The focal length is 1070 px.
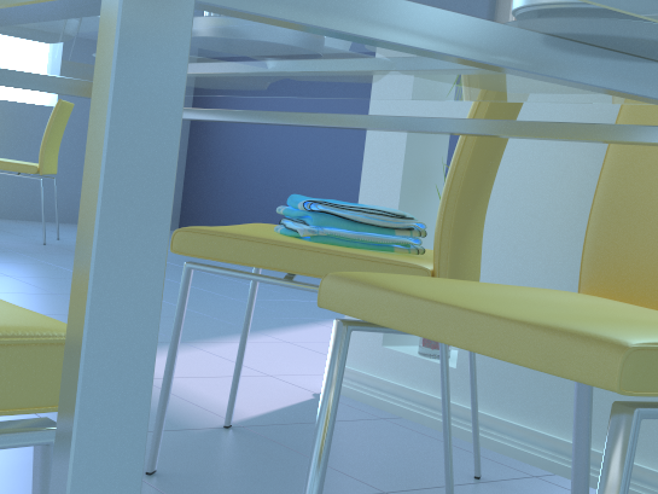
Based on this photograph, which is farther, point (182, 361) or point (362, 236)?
point (182, 361)

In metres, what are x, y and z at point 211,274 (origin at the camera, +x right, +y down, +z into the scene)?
(-0.50, 0.12, 4.60)

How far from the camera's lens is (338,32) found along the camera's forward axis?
55cm

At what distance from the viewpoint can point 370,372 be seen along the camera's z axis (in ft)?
7.75

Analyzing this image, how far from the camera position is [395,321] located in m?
1.05

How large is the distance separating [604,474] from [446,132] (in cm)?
40

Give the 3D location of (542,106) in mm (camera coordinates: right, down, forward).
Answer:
(395, -262, 2038)

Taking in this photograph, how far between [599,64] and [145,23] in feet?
1.25

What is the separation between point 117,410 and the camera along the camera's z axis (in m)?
0.39

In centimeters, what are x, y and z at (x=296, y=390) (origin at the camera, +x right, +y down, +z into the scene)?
(-7, 32, 239)

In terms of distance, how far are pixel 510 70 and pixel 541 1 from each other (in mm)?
100

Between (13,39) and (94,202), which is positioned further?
(13,39)

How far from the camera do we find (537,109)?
2.05m

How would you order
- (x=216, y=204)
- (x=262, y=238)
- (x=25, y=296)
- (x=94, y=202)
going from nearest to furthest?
(x=94, y=202), (x=262, y=238), (x=25, y=296), (x=216, y=204)

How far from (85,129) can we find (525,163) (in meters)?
4.90

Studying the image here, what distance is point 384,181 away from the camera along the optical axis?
235 centimetres

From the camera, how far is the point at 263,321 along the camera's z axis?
338 centimetres

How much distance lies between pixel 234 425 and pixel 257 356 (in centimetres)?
76

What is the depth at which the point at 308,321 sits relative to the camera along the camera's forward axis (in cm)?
351

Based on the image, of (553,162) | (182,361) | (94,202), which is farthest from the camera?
(182,361)

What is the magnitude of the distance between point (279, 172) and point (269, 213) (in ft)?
0.83

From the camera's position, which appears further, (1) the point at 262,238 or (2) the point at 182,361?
(2) the point at 182,361

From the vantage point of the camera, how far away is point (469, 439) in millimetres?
2122
